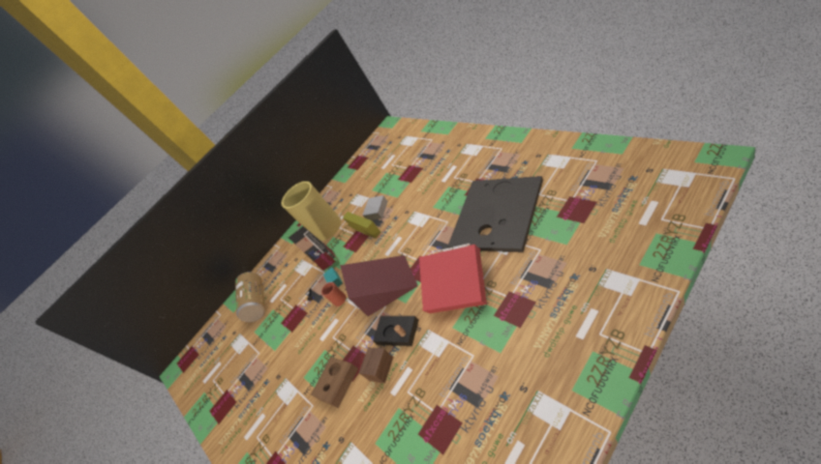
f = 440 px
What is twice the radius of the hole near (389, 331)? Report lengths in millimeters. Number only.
28

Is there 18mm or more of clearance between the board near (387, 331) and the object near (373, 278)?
Yes.

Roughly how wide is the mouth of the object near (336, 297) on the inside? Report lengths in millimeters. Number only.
31

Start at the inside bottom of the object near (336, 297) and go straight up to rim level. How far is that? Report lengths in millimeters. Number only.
43

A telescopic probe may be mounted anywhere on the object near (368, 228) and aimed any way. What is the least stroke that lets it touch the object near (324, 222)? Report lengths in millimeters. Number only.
44

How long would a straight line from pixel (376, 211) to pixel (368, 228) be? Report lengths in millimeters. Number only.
70

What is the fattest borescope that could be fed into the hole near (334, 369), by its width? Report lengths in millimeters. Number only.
27

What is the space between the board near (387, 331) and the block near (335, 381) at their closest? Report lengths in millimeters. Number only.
57

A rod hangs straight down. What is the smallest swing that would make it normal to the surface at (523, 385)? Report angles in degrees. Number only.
0

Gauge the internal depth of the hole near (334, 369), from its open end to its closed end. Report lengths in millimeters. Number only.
11

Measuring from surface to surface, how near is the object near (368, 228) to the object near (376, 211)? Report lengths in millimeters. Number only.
13

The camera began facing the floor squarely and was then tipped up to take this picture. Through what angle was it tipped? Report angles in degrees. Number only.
49

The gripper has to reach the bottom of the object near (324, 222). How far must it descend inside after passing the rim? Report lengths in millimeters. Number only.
136

